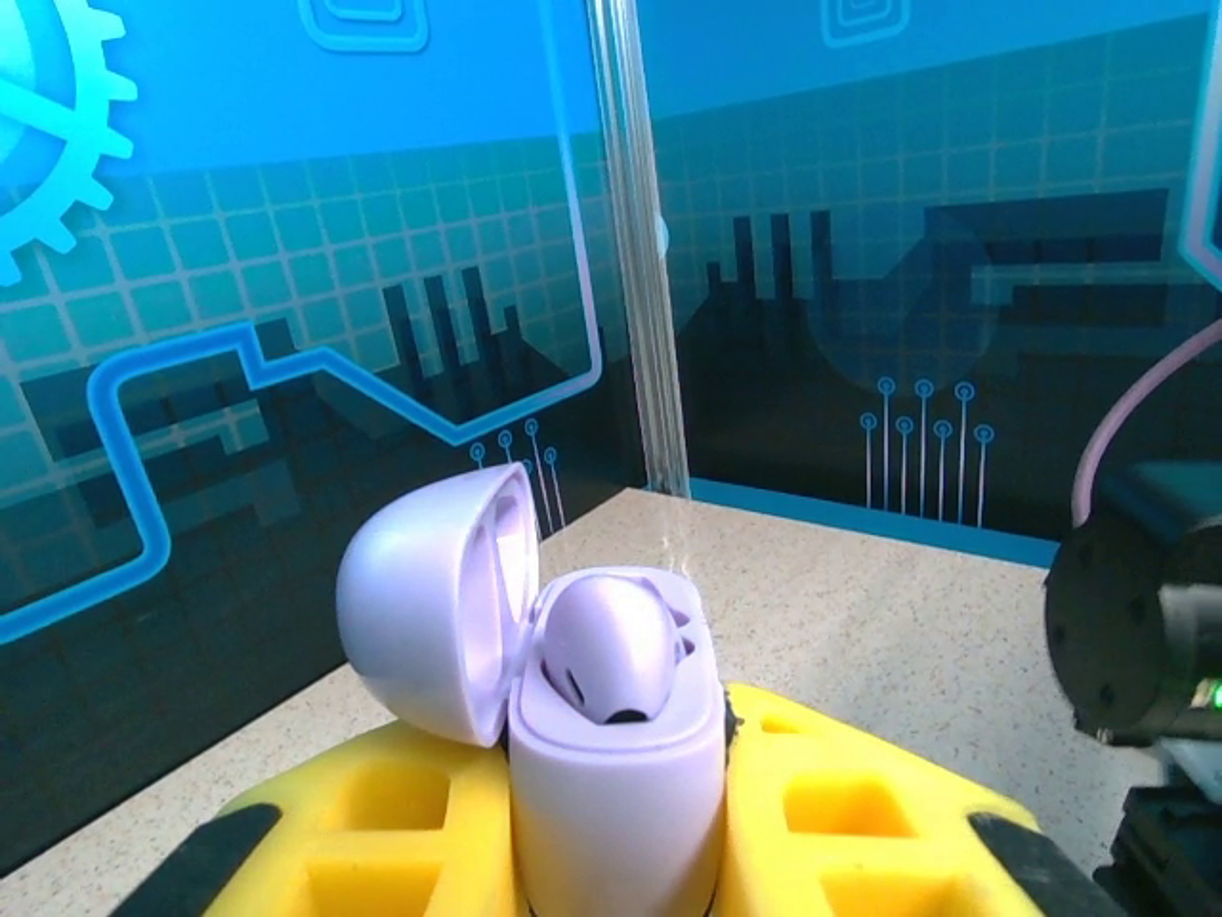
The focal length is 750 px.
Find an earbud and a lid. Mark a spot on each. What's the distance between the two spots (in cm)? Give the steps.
Earbud: pixel (608, 631), depth ≈ 6.6 cm
Lid: pixel (440, 574), depth ≈ 6.3 cm
Difference across the image ≈ 1.5 cm
Depth difference = 6.6 − 6.3 = 0.3 cm
Total distance = √(difference across the image² + depth difference²) = √(1.5² + 0.3²) = 1.5 cm
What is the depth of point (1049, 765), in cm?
43.4
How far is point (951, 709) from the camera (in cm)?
48.7
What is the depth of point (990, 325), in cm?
64.7
